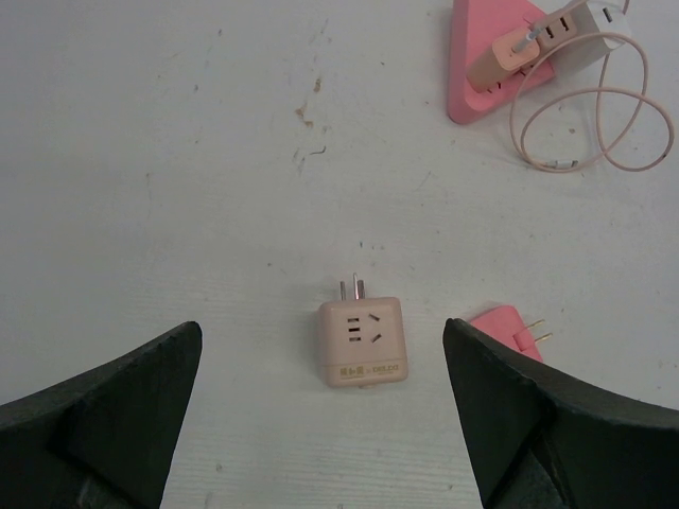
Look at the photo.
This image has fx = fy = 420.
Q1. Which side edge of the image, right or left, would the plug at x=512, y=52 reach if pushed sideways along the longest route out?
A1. left

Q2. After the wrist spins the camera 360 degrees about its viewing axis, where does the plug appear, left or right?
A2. right

